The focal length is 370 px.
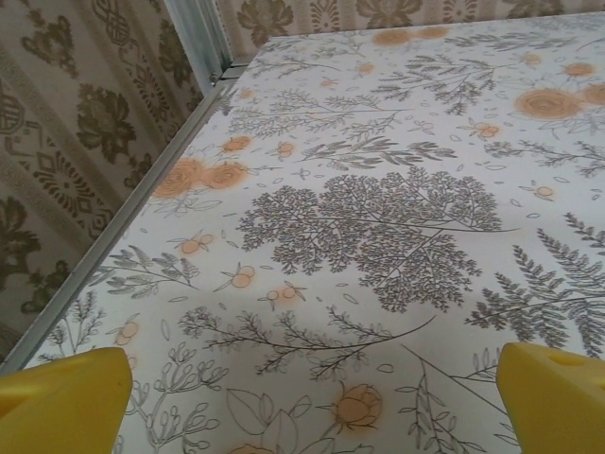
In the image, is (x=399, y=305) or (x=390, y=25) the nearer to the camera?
(x=399, y=305)

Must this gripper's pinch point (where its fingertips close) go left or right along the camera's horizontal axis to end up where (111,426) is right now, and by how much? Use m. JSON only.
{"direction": "left", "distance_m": 0.048}

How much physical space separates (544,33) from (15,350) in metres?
0.496

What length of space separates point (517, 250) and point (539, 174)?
63mm

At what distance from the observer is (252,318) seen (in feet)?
0.633

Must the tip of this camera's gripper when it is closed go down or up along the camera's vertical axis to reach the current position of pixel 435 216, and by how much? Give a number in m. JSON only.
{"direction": "up", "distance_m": 0.041}

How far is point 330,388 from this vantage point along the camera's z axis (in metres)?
0.162

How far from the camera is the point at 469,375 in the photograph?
0.156 m

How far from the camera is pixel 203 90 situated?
0.473m

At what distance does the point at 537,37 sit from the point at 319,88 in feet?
0.664

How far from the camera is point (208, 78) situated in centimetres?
46.5

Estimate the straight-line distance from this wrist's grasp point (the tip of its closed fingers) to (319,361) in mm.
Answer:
83

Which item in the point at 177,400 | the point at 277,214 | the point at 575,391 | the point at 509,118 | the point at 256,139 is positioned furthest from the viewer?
the point at 256,139

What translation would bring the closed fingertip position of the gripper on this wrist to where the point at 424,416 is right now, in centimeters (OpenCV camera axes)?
(4.7, 4.2, 5.5)

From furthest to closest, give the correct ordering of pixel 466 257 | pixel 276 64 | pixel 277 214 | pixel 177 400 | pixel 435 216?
pixel 276 64
pixel 277 214
pixel 435 216
pixel 466 257
pixel 177 400

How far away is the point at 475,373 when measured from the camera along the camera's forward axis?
0.155 m

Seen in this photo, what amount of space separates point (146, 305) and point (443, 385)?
0.162 metres

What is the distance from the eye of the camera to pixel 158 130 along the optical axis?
0.404 meters

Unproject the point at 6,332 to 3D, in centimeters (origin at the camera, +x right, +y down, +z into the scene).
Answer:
(-21.7, 7.6, 26.5)

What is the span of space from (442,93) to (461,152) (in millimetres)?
78

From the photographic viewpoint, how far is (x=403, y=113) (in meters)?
0.291

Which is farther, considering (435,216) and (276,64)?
(276,64)

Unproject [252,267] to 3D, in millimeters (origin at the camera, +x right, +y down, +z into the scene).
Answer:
(-31, 23, 216)

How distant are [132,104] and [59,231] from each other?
146mm

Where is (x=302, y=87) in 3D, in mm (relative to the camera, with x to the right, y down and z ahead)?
(-3, -132, 348)

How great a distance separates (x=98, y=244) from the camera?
12.25 inches
